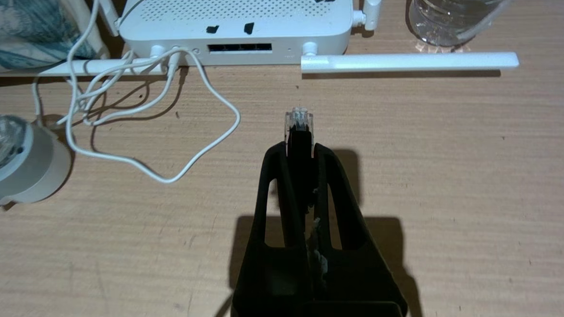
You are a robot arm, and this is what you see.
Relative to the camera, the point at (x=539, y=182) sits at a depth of 22.6 centimetres.
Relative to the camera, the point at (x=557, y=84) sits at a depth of 26.1 centimetres.
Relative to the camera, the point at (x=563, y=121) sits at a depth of 24.6 centimetres.
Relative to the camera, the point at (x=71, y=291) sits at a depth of 21.1 centimetres.
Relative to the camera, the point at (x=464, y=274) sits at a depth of 20.2 centimetres.
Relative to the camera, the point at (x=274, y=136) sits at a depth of 25.5 centimetres.
